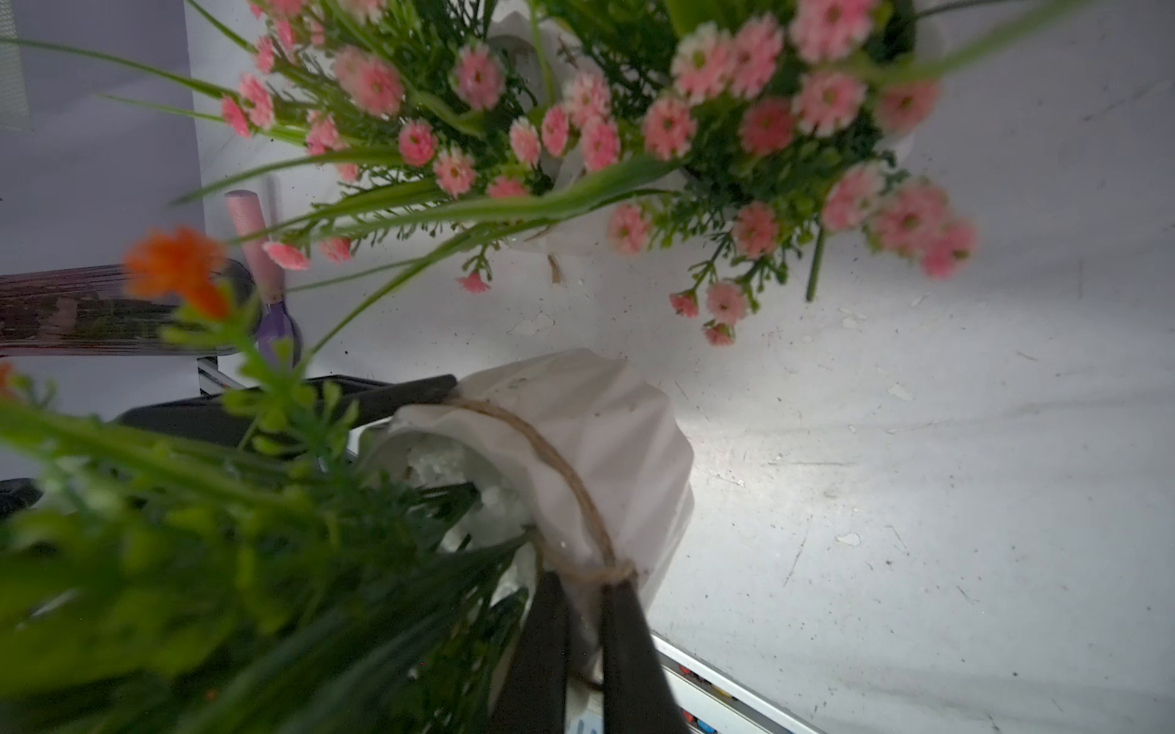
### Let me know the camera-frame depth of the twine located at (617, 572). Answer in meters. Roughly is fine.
approximately 0.09 meters

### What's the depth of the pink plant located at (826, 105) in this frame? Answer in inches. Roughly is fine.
approximately 3 inches

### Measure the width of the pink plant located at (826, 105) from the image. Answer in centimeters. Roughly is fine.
approximately 1 centimeter

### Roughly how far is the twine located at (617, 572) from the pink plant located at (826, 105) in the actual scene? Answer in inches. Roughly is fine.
approximately 4 inches

